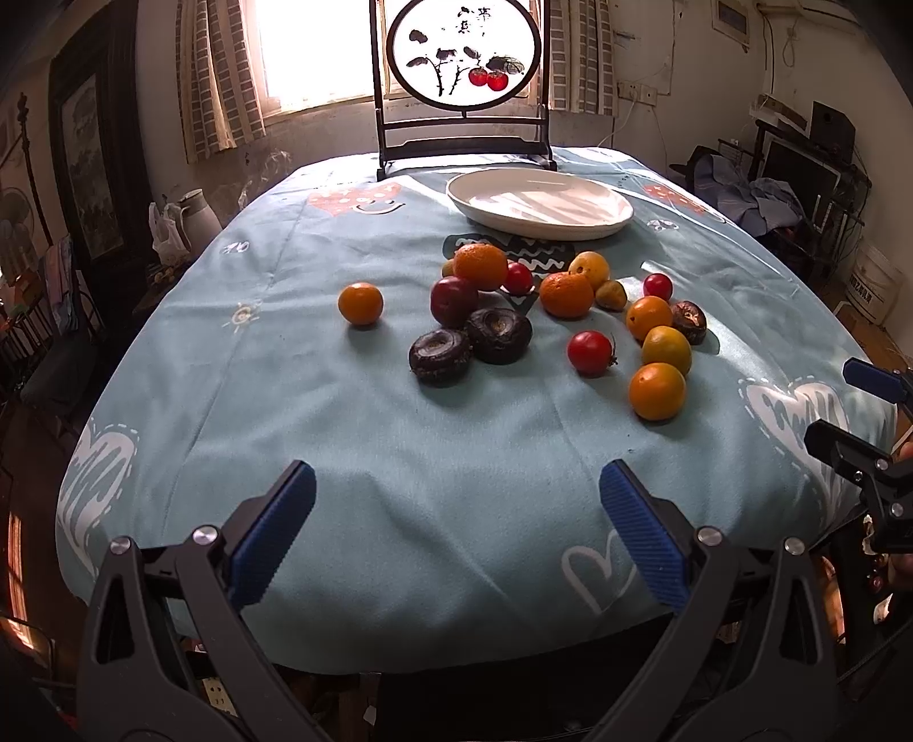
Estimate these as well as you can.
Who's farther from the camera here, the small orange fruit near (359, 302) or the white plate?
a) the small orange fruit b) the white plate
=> b
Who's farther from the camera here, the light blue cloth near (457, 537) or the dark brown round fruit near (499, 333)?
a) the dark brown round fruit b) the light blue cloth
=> a
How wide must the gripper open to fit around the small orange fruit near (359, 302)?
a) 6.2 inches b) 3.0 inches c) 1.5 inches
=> c
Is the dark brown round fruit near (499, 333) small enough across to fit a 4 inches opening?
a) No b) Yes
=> b
